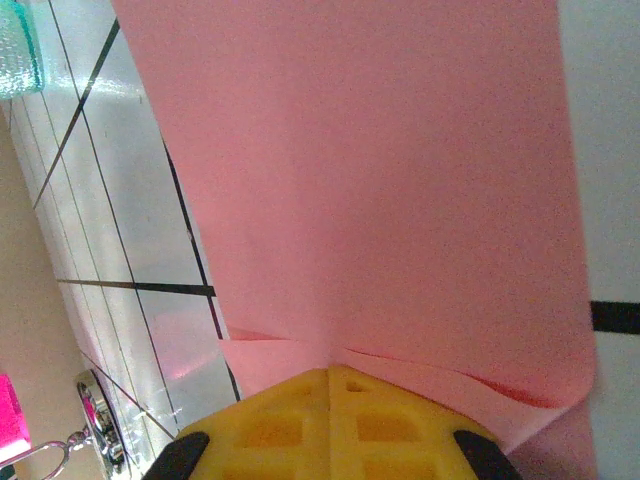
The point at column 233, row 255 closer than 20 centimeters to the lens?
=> yes
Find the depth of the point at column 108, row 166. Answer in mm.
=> ~198 millimeters
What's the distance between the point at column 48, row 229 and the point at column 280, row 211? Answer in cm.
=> ~48.6 centimeters
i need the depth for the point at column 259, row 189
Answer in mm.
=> ~98 millimeters
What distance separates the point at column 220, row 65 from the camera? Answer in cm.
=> ~9.6 centimeters
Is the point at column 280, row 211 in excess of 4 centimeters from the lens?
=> yes
